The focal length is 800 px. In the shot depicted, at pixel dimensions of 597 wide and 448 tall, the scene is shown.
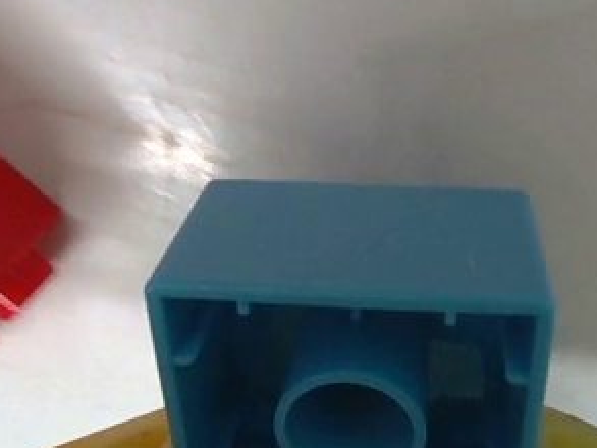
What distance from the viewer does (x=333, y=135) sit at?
0.099m

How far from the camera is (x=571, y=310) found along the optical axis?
0.104 meters

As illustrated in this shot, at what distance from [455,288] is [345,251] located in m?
0.010

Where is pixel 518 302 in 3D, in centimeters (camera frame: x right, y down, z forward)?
(1.7, 0.6, 6.1)

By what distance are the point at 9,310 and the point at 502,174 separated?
6.4 cm

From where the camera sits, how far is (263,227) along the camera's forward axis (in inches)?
2.85

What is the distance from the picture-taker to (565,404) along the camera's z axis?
0.110 meters

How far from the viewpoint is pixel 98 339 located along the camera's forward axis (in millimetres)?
119

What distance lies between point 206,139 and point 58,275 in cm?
3.1

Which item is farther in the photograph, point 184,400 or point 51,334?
point 51,334

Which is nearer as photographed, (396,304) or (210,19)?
(396,304)

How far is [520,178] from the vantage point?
97 mm

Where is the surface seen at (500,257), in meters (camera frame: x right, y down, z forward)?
(0.017, 0.003, 0.066)

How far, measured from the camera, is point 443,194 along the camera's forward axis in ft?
0.252

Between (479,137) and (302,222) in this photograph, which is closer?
(302,222)

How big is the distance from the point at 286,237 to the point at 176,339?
1.3 cm

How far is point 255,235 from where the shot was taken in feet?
0.234

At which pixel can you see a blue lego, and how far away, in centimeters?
(347, 286), 6.3 centimeters
